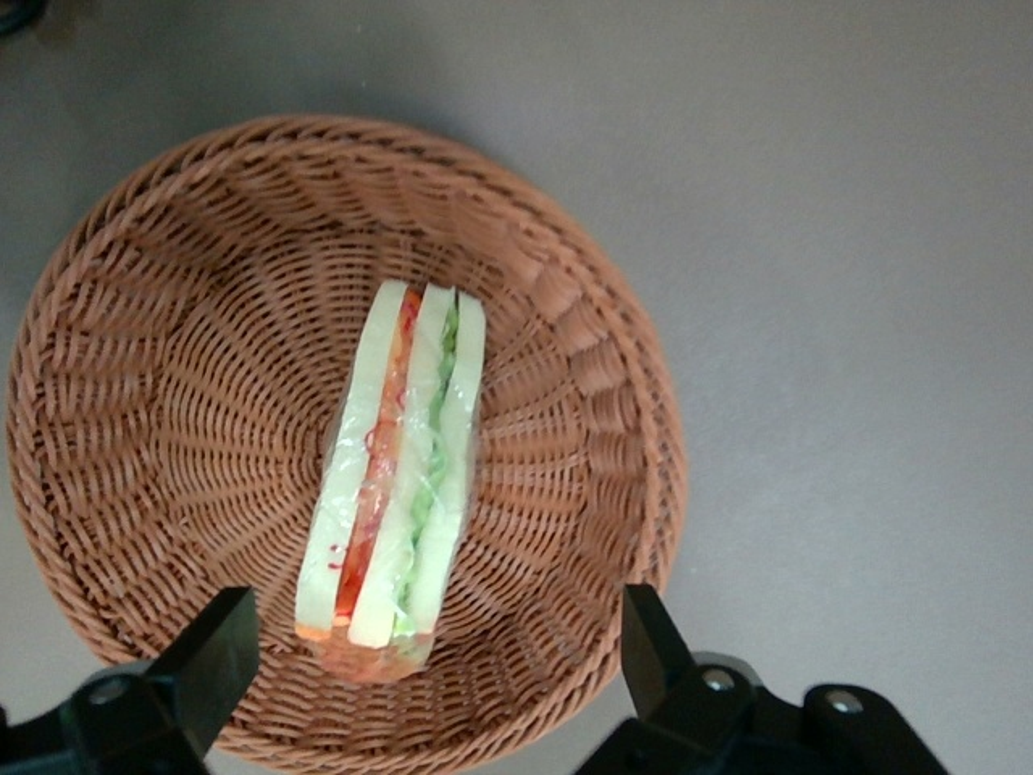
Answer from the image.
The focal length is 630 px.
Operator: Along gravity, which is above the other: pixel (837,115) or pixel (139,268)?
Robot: Pixel (139,268).
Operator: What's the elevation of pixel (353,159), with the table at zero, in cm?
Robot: About 4.9 cm.
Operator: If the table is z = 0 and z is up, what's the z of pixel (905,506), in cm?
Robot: About 0.0 cm.
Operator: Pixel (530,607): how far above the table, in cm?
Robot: About 1.7 cm.
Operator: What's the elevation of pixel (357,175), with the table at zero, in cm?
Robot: About 4.0 cm.
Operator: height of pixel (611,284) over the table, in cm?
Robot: About 5.3 cm.
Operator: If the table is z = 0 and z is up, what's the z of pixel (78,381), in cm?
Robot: About 3.9 cm.
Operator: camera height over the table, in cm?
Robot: About 29.9 cm.
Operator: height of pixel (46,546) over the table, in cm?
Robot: About 5.5 cm.
